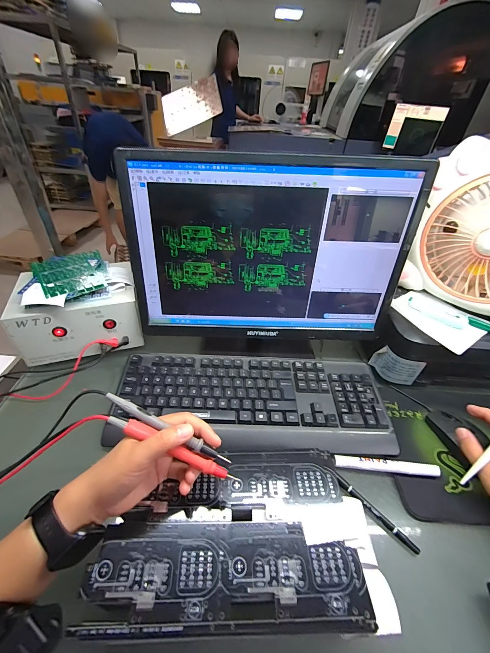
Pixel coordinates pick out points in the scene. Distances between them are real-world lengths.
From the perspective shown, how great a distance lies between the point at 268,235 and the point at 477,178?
0.336 metres

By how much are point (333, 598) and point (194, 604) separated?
0.121 m

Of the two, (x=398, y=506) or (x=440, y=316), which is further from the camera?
(x=440, y=316)

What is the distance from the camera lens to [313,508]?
1.000 feet

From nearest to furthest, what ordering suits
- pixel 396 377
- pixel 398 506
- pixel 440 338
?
pixel 398 506
pixel 440 338
pixel 396 377

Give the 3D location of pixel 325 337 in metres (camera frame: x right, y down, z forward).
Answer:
(0.151, 0.020, 0.534)

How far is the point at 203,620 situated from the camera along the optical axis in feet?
0.772

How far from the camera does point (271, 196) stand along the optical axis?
0.864 m

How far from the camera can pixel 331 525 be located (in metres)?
0.293

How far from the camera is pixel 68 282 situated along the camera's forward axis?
46.6 centimetres

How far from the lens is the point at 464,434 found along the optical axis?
40.5 cm

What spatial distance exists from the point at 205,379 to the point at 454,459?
0.399m

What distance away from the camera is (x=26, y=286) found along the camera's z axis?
1.474 ft

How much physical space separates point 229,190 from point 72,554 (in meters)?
0.842

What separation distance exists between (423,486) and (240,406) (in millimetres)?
279

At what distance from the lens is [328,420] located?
438 mm

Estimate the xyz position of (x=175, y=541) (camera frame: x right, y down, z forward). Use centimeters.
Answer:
(-6.9, 21.0, 27.5)

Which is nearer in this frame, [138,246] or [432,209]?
[138,246]

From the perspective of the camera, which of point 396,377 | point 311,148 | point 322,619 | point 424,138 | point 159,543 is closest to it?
point 322,619

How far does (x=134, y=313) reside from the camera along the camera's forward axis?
0.507 meters

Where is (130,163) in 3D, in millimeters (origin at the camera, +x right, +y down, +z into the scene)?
(-157, -223, 364)

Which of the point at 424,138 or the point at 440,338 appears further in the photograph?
the point at 424,138

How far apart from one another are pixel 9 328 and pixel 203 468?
0.407 meters
